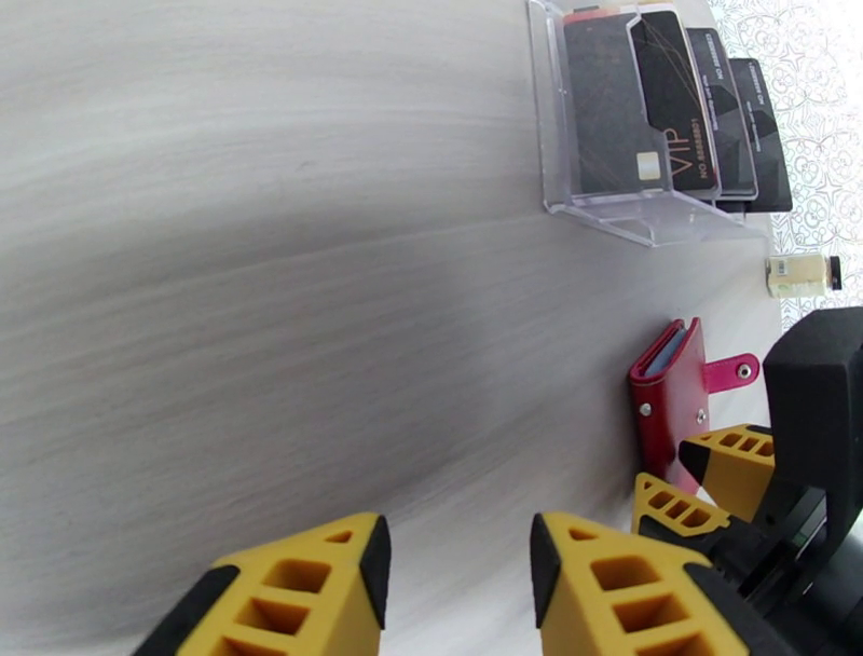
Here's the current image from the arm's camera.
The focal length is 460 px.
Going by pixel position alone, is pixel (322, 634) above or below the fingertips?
Below
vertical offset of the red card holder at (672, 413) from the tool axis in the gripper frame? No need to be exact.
Down by 4 cm
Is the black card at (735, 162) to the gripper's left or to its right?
Right
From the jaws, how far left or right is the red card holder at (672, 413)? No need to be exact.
Right by 11 cm
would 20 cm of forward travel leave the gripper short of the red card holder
No
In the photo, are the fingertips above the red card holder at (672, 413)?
No
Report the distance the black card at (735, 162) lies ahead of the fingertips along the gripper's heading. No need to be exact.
~11 cm
